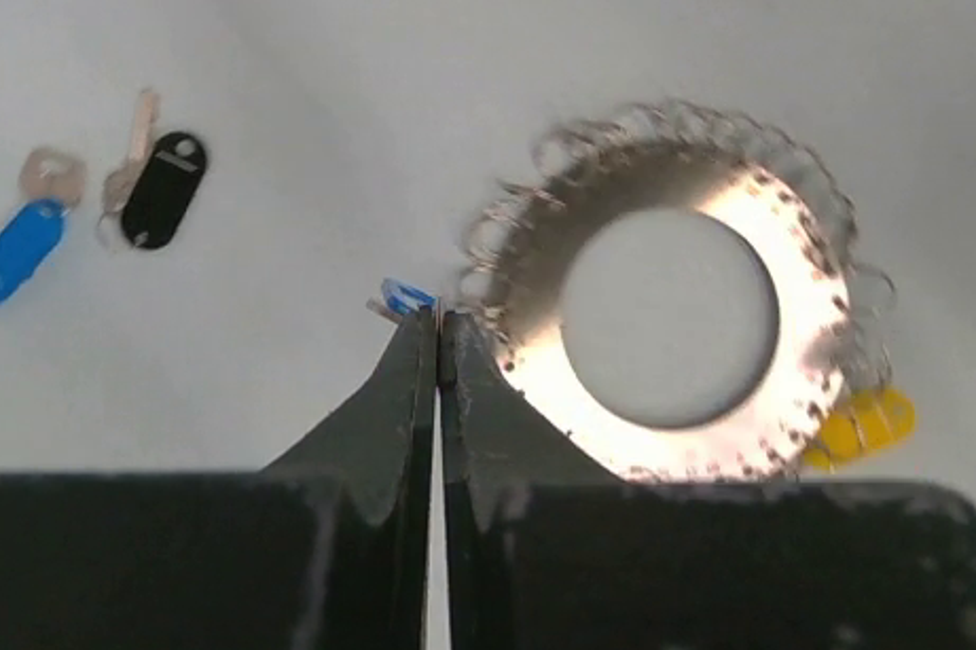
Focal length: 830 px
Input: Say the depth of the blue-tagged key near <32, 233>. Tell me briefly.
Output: Estimated at 31.3 centimetres.
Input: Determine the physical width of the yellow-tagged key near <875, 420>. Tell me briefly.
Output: About 2.2 centimetres, judging by the image.
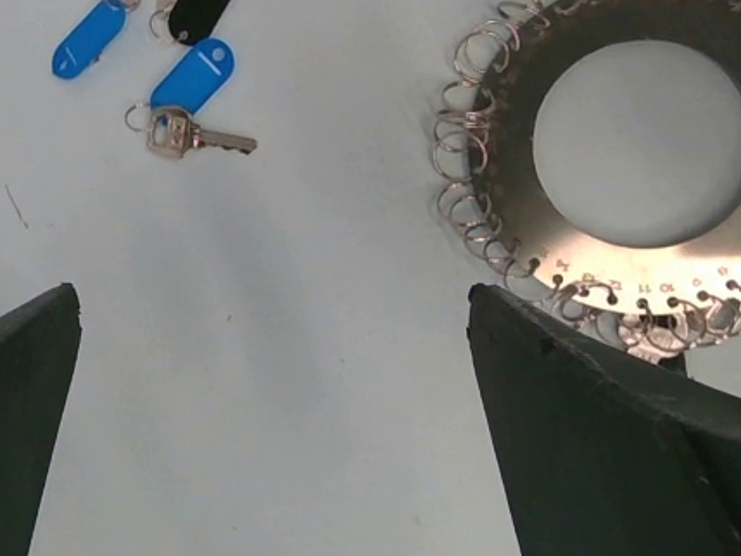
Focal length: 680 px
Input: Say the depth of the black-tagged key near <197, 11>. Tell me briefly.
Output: Estimated at 31.5 centimetres.
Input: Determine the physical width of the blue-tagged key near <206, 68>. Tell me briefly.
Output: About 2.2 centimetres, judging by the image.
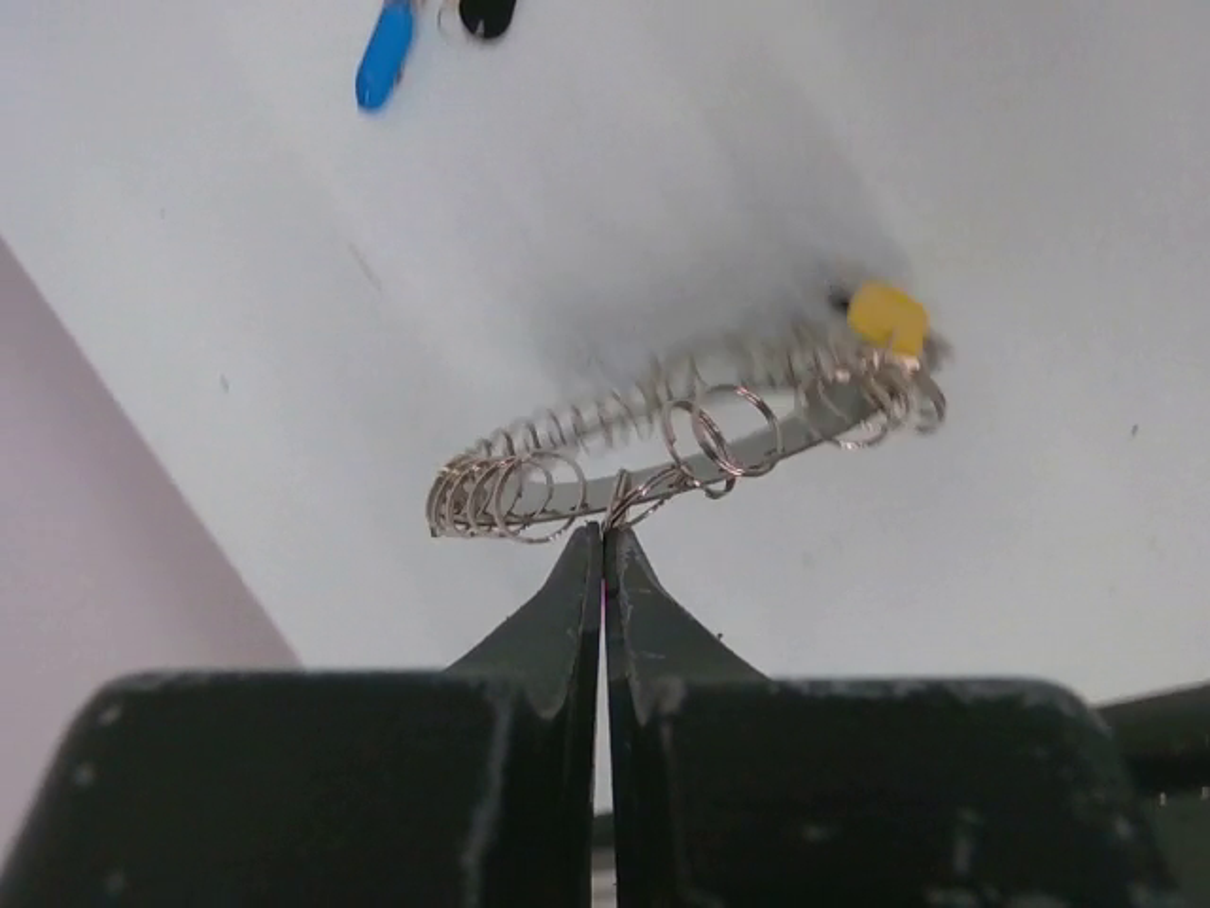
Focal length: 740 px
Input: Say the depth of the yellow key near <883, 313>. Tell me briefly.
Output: Estimated at 25.5 centimetres.
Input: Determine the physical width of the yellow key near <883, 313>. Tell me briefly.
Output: About 1.9 centimetres, judging by the image.
